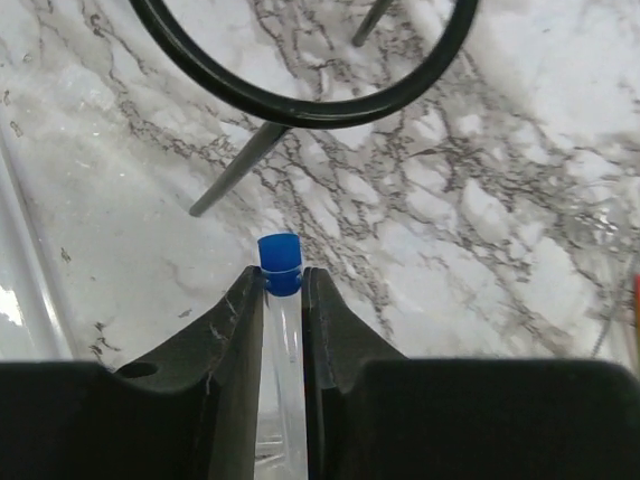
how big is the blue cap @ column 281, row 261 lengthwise 1.8 cm
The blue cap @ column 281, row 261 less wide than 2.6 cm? yes
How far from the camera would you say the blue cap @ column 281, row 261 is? 14.0 cm
